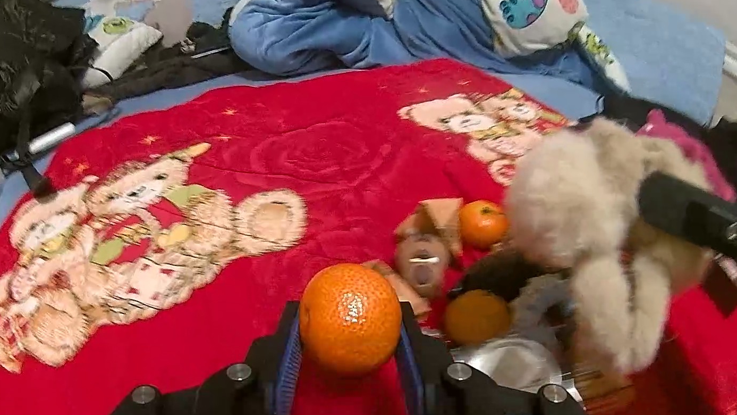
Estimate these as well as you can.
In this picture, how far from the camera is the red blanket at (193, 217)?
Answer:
About 27.4 cm
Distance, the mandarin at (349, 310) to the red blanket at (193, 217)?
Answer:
About 23.0 cm
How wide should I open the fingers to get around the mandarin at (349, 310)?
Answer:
About 3.2 cm
